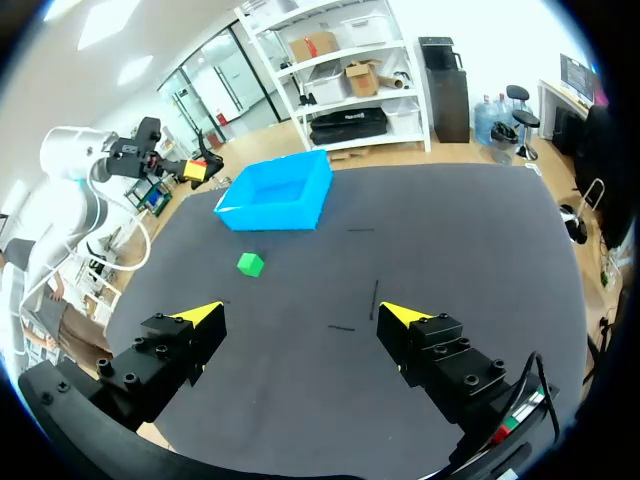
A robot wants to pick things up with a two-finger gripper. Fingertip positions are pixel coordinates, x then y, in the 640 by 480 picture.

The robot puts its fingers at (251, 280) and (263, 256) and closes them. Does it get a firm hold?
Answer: Yes

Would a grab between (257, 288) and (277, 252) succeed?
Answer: No

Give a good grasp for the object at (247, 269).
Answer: [[239, 280], [266, 252]]

